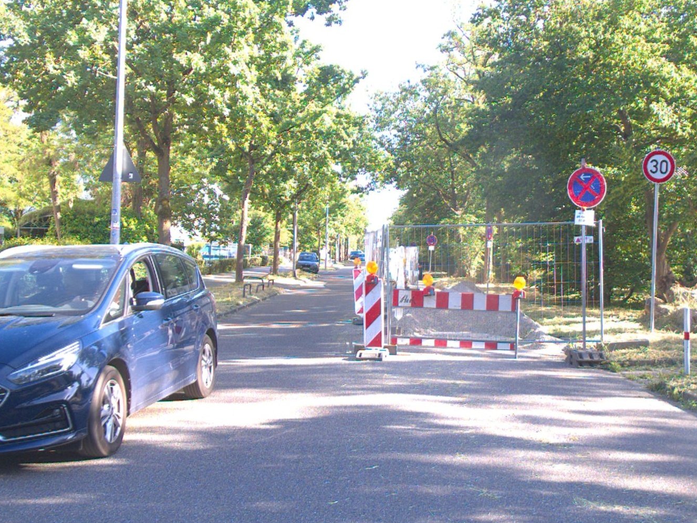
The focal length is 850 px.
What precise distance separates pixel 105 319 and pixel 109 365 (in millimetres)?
440

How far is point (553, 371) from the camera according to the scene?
38.7 feet

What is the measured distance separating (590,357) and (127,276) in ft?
24.0

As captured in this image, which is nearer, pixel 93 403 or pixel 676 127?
pixel 93 403

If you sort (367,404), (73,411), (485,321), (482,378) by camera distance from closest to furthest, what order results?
(73,411) → (367,404) → (482,378) → (485,321)

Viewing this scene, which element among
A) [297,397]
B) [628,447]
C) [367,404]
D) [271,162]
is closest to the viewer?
[628,447]

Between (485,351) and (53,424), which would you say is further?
(485,351)

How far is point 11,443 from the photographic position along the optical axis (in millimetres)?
7022

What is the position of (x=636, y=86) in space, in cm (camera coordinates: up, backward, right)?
(384, -1934, 665)

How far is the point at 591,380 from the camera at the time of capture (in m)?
11.0

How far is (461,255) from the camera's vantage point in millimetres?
52453

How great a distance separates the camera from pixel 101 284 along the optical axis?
976 centimetres

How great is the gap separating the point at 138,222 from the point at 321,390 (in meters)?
30.6

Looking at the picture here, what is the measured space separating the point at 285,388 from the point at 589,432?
3.75m

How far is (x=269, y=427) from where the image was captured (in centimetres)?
787

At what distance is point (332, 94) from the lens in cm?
3657

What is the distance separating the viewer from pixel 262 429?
25.6 feet

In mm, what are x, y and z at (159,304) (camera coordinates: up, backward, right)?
(-369, -7825, -1724)

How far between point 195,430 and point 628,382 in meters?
5.94

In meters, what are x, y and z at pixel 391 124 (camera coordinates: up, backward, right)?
(7.72, -49.97, 2.55)

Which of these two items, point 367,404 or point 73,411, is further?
point 367,404

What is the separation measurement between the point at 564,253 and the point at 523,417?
19.4 m

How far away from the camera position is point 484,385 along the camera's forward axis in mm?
10350
